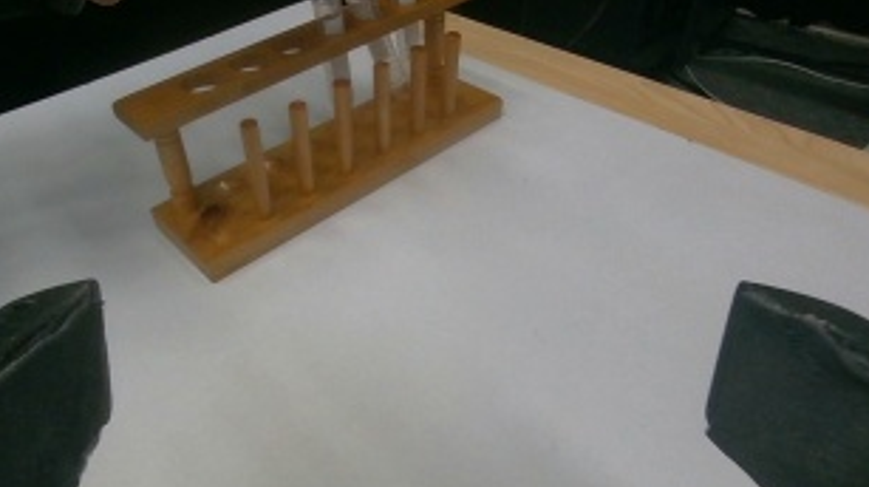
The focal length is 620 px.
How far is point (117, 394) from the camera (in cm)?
28.3
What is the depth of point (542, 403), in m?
0.265
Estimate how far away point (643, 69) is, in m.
1.576
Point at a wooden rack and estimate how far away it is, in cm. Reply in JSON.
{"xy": [227, 219], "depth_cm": 34.9}
